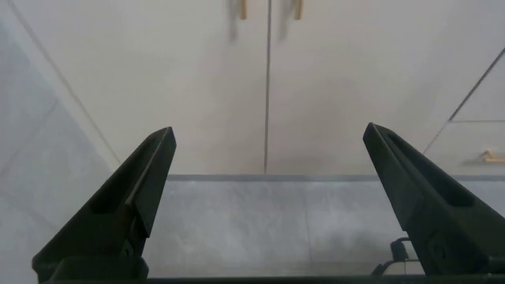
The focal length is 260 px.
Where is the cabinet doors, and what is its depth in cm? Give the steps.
Location: (346, 87)
Opposite edges: (270, 87), (471, 87)
Apparent size = 471 - 270 = 201 px
Actual size ~ 38.6 cm
Distance = focal length * actual size / apparent size = 260 * 38.6 / 201 = 49.9 cm
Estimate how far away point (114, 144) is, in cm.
60.2
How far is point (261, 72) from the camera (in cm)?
46.0
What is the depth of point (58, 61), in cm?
43.9
